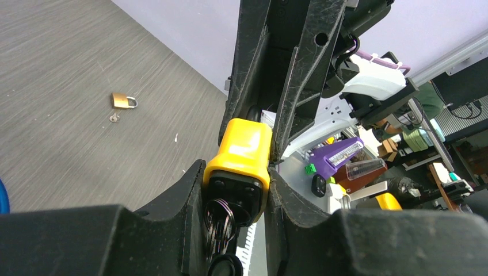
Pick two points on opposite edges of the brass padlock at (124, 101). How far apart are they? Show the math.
Real size ≈ 5.5 cm
Opposite edges: (112, 101), (136, 101)
Size in the image = 136 - 112 = 24 px
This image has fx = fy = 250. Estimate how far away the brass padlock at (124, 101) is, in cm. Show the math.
Distance = focal length · real size / size in the image = 250 · 5.5 / 24 = 57.3 cm
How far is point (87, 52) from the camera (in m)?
0.57
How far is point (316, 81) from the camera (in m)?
0.18
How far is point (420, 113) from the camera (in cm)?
87.9
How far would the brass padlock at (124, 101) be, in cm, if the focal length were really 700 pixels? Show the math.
Distance = focal length · real size / size in the image = 700 · 5.5 / 24 = 160.4 cm
